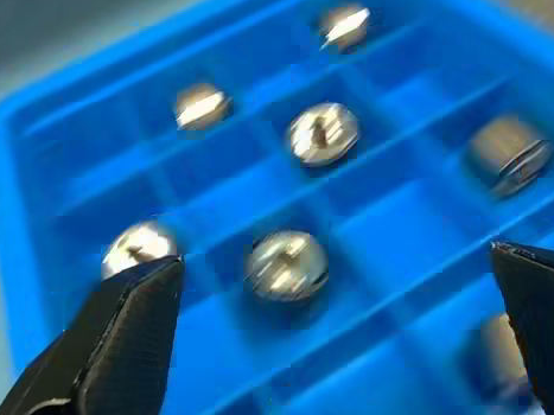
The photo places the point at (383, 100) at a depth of 9.2 inches.
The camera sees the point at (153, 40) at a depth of 8.8 inches.
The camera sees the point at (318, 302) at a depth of 7.2 inches.
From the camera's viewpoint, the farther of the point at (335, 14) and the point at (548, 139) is the point at (335, 14).
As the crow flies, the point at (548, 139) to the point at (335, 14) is 4.7 inches.
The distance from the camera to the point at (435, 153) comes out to 7.8 inches.
